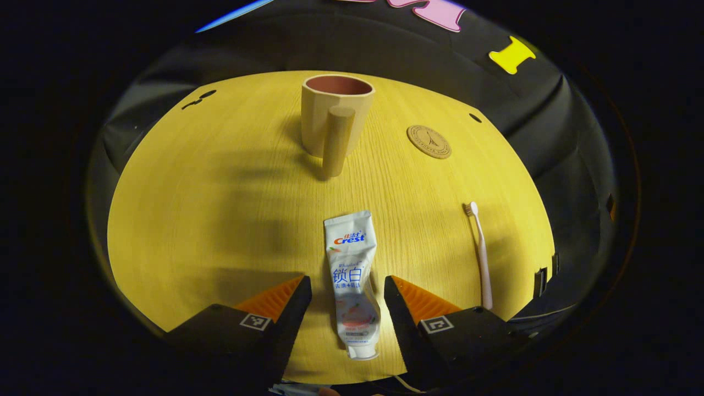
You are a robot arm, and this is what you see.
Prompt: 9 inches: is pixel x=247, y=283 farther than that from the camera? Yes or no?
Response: No

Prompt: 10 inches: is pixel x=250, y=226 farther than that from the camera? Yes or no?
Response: No

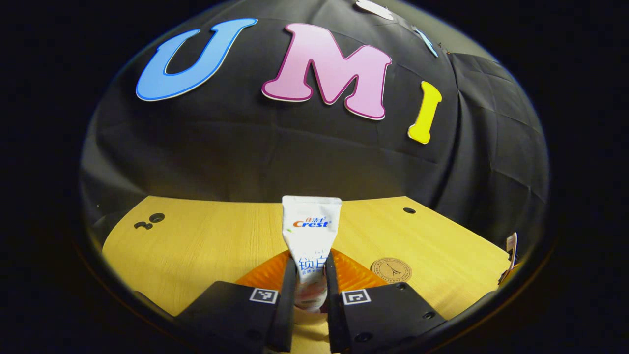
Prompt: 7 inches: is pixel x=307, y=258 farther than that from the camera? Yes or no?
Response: No

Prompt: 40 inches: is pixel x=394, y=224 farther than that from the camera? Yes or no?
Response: No

